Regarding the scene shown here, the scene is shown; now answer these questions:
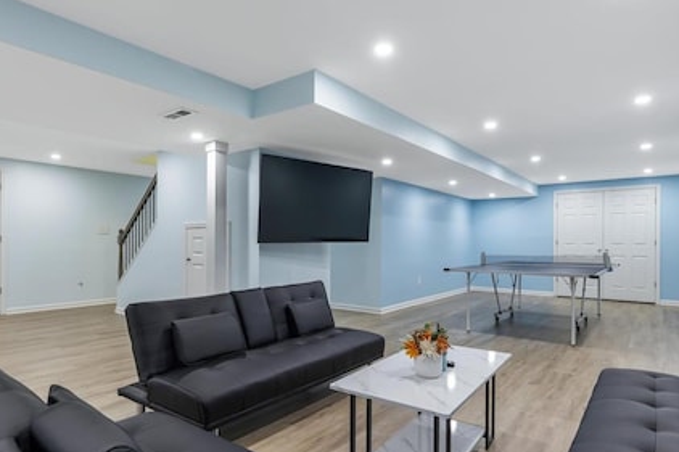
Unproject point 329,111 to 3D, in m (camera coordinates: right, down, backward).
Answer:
(-0.10, -0.94, -3.55)

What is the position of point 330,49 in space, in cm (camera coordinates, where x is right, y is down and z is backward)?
(-7, -123, -301)

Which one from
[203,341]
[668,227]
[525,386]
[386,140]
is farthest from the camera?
[668,227]

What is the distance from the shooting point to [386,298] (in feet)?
23.8

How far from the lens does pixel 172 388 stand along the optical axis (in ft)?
7.77

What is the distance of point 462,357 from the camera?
8.92 ft

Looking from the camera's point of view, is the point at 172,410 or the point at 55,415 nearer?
the point at 55,415

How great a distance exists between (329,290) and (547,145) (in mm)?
3610

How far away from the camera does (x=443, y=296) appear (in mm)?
8934

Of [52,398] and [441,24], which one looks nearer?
[52,398]

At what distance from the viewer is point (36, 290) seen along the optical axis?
22.6ft

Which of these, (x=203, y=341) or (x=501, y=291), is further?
(x=501, y=291)

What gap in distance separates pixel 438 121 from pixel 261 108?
2.07 metres

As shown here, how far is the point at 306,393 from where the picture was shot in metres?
3.37

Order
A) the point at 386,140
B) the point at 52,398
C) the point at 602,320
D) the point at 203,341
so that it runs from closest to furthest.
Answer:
the point at 52,398 < the point at 203,341 < the point at 386,140 < the point at 602,320

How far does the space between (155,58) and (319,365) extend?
2.50 metres

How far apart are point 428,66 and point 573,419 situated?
2.73 meters

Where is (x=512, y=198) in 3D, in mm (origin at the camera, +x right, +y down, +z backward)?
(3959, -620, -10045)

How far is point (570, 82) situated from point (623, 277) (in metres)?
6.49

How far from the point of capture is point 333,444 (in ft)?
8.34

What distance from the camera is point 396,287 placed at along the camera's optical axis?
755cm

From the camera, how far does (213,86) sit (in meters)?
3.49

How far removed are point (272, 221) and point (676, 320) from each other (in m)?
6.21
